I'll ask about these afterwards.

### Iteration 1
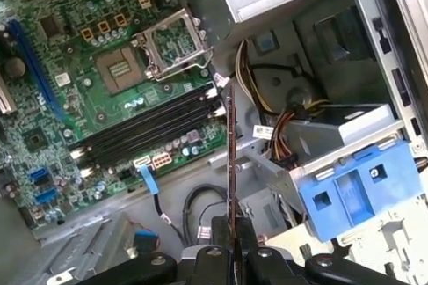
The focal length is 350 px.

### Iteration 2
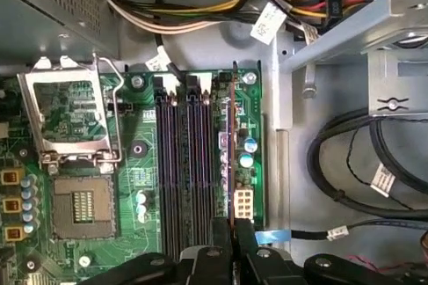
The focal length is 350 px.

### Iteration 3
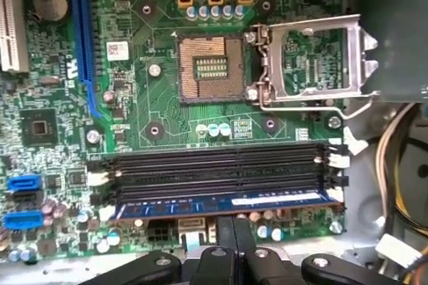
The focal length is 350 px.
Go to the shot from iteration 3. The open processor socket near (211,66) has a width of 4.1 cm.
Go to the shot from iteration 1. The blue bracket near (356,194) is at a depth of 24.2 cm.
